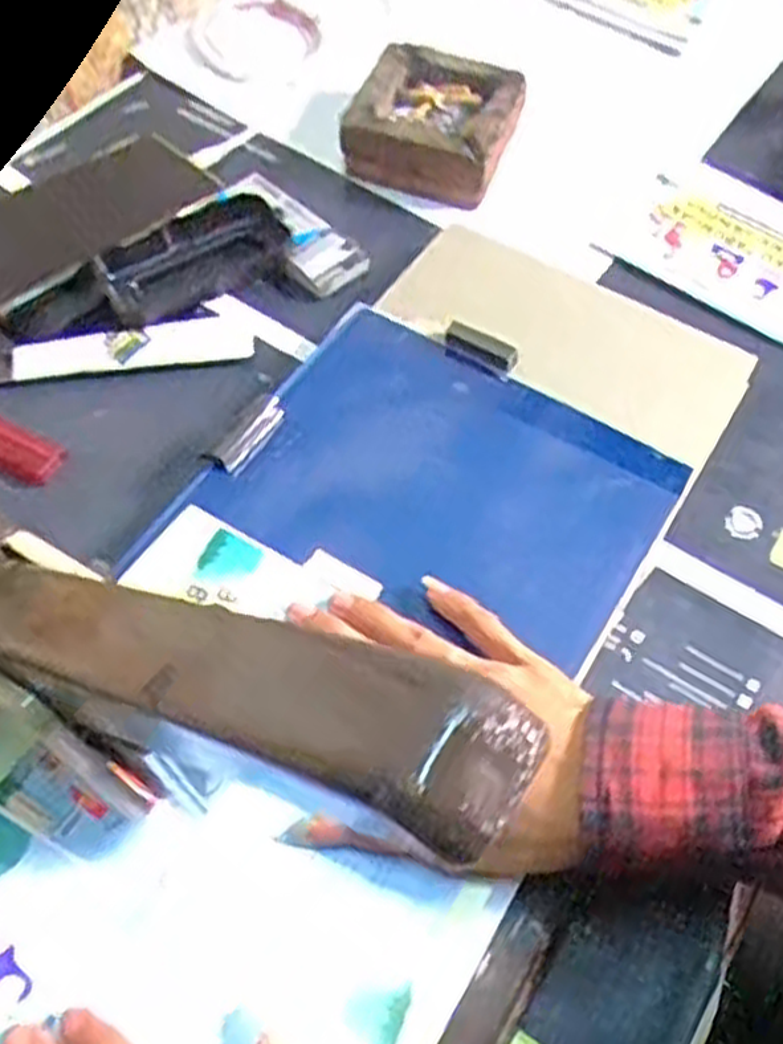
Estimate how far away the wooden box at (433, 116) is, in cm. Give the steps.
Edges: (350, 100), (507, 144)
Actual size ≈ 10.6 cm
Size in pixels = √((507 - 350)² + (144 - 100)²) = 163 px
Focal length ≈ 970 px
Distance = focal length × actual size / size in pixels = 970 × 10.6 / 163 = 63.1 cm
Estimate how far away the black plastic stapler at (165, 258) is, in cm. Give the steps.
Edges: (13, 337), (278, 214)
Actual size ≈ 16.7 cm
Size in pixels = √((278 - 13)² + (337 - 214)²) = 292 px
Distance = focal length × actual size / size in pixels = 970 × 16.7 / 292 = 55.5 cm
